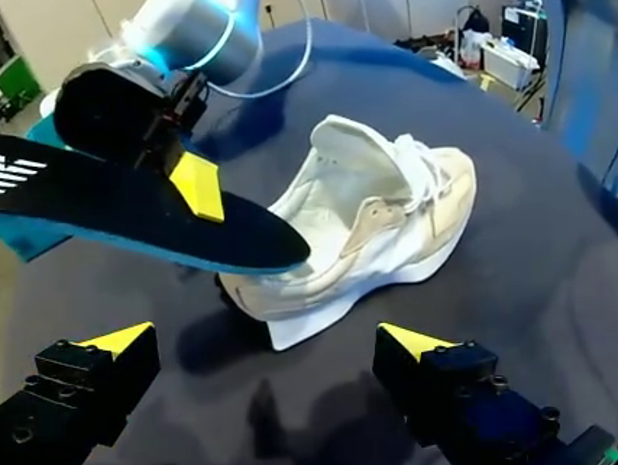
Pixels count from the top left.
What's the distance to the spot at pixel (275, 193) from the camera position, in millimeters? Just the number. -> 395
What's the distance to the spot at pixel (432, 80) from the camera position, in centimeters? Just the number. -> 51.1
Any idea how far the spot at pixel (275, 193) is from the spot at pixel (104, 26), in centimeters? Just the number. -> 236.1
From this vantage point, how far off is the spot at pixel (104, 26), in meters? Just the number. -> 1.521
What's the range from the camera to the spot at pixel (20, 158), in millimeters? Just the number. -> 85
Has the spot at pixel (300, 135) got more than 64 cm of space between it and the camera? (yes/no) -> No.
